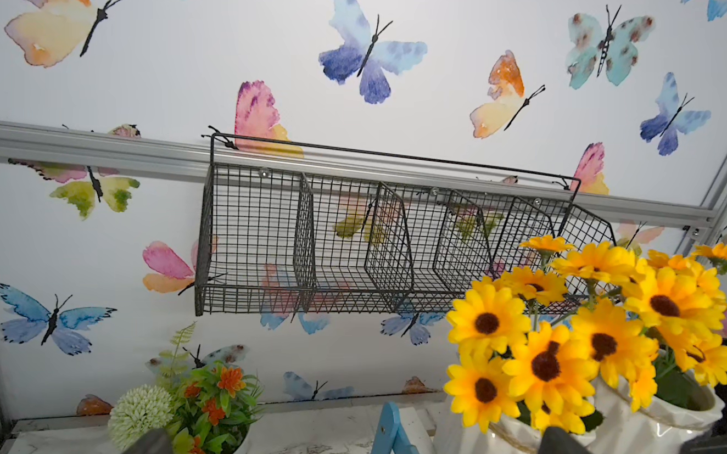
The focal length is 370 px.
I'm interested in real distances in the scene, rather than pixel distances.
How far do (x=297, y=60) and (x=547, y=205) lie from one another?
446 millimetres

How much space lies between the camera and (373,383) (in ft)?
2.31

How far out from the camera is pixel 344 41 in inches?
18.09

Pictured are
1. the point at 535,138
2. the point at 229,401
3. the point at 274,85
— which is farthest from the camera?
the point at 535,138

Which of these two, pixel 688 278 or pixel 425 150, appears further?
pixel 425 150

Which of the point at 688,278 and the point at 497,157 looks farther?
the point at 497,157

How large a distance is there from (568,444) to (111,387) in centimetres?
66.5

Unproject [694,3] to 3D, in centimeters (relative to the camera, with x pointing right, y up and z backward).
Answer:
(49.5, 31.5, -58.0)

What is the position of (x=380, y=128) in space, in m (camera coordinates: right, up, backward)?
(0.023, 0.127, -0.515)

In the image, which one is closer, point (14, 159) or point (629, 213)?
point (14, 159)

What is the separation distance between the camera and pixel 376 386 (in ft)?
2.32

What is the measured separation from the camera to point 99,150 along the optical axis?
0.41 m

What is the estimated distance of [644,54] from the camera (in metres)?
0.59

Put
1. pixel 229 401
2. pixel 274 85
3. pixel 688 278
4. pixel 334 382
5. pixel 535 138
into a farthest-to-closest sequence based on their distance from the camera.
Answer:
pixel 334 382, pixel 535 138, pixel 274 85, pixel 229 401, pixel 688 278

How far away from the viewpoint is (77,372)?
525 mm

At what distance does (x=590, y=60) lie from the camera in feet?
1.86

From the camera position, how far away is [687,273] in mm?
189

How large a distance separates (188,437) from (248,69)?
15.55 inches

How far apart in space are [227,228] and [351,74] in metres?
0.25

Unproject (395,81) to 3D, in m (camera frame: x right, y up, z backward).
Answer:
(0.042, 0.181, -0.496)

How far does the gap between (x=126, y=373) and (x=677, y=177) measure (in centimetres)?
100.4

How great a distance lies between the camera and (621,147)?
2.129ft

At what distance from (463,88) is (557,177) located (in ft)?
0.77
